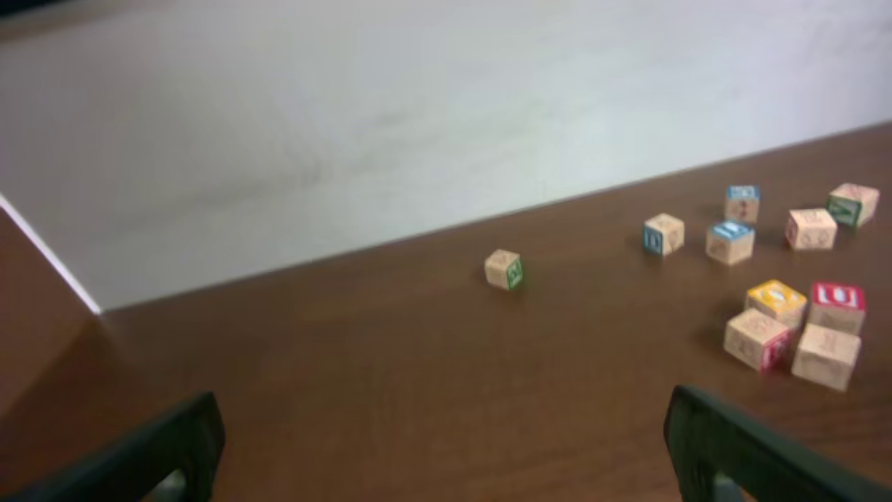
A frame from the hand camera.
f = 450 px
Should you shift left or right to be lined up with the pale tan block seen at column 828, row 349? right
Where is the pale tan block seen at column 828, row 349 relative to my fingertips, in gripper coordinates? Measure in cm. right: 27.1 cm, down: 13.0 cm and forward: 18.5 cm
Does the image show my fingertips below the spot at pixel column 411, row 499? no
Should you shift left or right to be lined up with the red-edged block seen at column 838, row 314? right
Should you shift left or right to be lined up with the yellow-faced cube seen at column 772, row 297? right
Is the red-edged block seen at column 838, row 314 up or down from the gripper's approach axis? down
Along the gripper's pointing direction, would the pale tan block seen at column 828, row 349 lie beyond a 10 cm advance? yes
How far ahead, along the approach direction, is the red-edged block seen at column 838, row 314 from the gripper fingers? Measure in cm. 22.2 cm
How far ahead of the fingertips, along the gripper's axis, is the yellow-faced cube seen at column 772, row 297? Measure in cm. 24.6 cm
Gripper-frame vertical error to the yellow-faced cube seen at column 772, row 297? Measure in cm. down: 12.5 cm
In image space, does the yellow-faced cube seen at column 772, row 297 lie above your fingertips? yes
